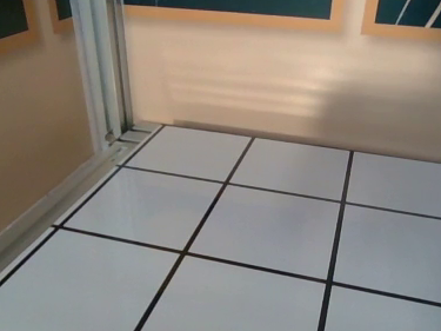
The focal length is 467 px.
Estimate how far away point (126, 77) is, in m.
0.526
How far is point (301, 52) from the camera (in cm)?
46.2
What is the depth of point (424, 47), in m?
0.428
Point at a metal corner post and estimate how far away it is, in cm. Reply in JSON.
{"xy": [98, 32], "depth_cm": 47.9}
